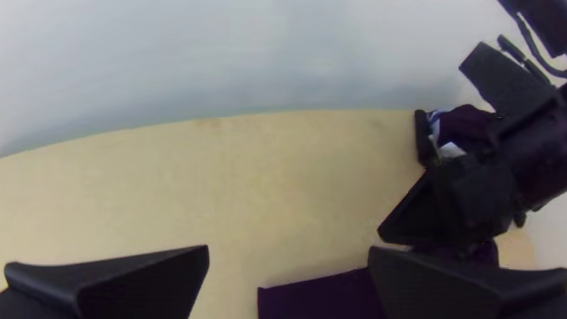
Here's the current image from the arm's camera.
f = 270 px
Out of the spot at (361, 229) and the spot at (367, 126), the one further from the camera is the spot at (367, 126).
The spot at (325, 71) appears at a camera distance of 492 millimetres.
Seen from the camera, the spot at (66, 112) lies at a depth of 351 millimetres.
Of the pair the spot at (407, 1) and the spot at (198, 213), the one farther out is the spot at (407, 1).
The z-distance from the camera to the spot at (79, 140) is 365 millimetres.
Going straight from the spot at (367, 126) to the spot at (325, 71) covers 129 millimetres.
